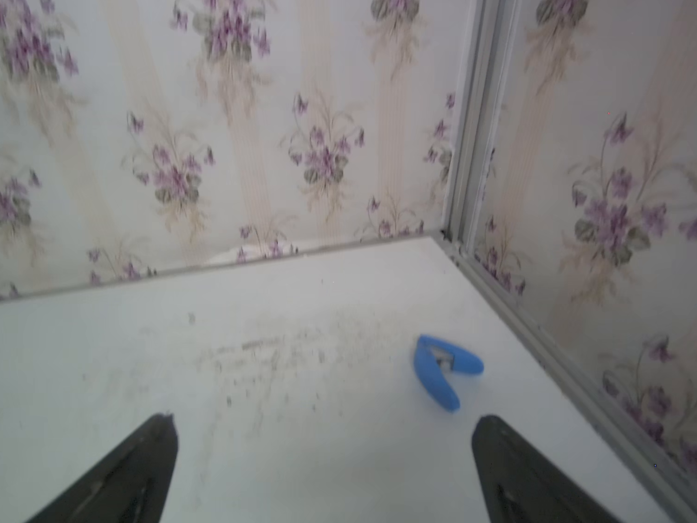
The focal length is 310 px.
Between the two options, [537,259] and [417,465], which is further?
[537,259]

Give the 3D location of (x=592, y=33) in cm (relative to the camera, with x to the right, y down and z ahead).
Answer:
(21.8, -19.3, 30.3)

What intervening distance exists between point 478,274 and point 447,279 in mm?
58

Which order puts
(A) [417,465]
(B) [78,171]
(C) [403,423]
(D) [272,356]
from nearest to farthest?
(A) [417,465] < (C) [403,423] < (D) [272,356] < (B) [78,171]

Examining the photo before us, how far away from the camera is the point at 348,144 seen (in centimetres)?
45.7

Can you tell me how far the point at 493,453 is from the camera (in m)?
0.093

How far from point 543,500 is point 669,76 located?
1.056 feet

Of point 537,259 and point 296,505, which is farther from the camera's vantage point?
point 537,259

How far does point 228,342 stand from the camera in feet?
1.084

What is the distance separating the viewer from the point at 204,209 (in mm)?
453

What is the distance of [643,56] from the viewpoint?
270mm

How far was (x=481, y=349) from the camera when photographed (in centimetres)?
33.3

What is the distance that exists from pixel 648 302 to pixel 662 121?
13.7cm

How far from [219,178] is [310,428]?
0.337 metres

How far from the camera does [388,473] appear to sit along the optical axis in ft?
0.782

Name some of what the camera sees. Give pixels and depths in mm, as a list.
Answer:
- blue clip [435,371]: 289 mm

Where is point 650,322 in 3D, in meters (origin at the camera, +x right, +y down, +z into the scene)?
(0.254, 0.048, 0.296)

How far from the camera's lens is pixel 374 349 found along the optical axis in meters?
0.326
